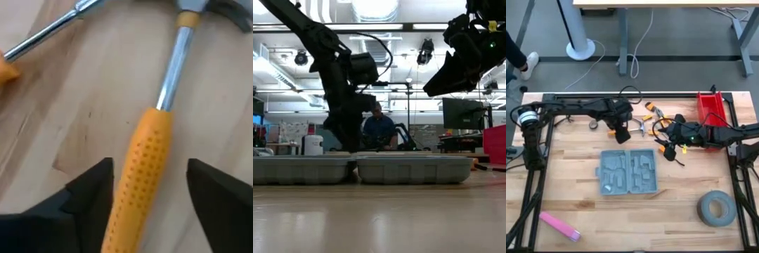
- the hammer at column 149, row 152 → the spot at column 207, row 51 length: 0.07 meters
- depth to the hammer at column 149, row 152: 0.12 meters
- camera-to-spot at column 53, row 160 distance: 0.14 meters
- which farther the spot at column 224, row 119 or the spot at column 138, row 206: the spot at column 224, row 119
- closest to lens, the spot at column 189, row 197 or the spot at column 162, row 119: the spot at column 162, row 119
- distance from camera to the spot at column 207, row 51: 0.14 meters
